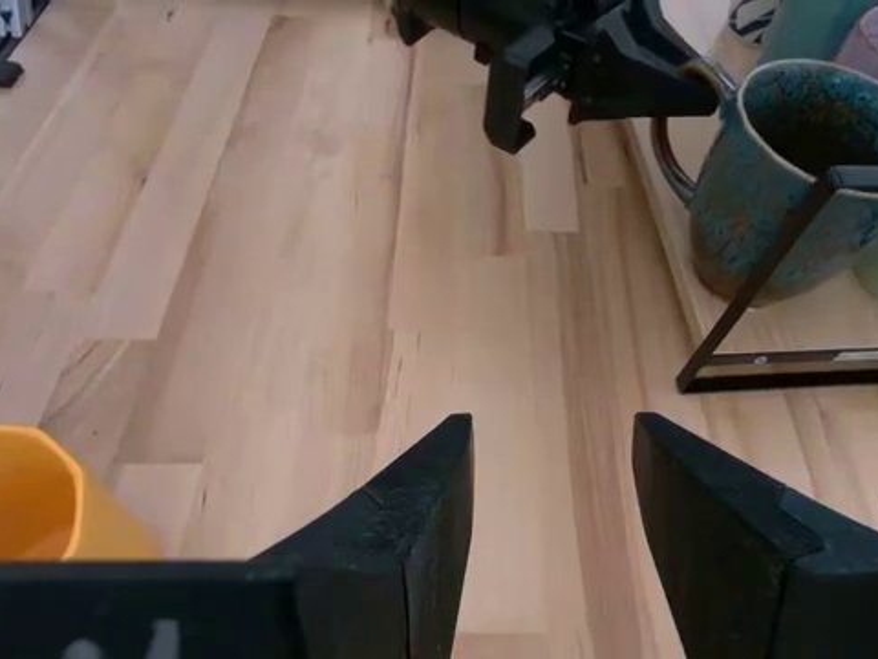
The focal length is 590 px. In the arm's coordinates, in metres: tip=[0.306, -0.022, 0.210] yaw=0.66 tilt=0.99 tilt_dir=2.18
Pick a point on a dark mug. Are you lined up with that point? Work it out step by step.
Dark mug: at (811, 116)
Where the gripper would land if it went straight down: (484, 638)
Offset right in the image ≈ 0.165 m
Offset up in the image ≈ 0.238 m
Image right, in the arm's axes = (cos(yaw), sin(yaw)) = (cos(0.66), sin(0.66)) = (0.790, 0.613)
Image up, in the arm's axes = (-sin(yaw), cos(yaw)) = (-0.613, 0.790)
Move = offset right × image right + offset up × image up = 0.165 × (0.790, 0.613) + 0.238 × (-0.613, 0.790) = (-0.016, 0.289) m
New position = tip + move = (0.306, -0.022) + (-0.016, 0.289) = (0.290, 0.267) m
Distance to move = √((-0.016)² + 0.289²) = 0.289 m
Lined up (within 0.02 m)? 0.289 ≥ 0.02, so no
